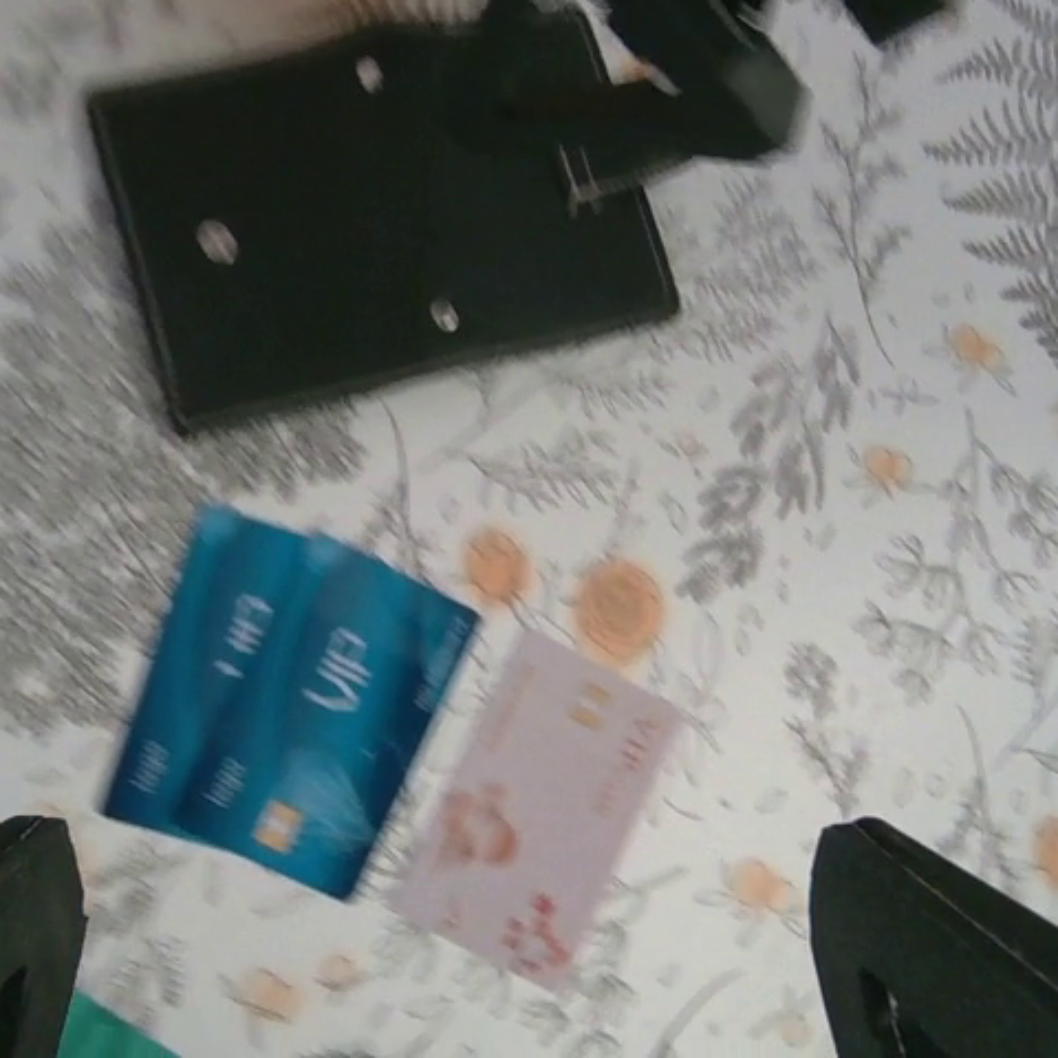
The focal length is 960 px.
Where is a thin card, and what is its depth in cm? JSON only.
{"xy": [501, 887], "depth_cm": 26.0}
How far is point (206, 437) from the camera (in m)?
0.26
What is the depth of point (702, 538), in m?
0.29
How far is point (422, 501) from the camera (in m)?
0.27
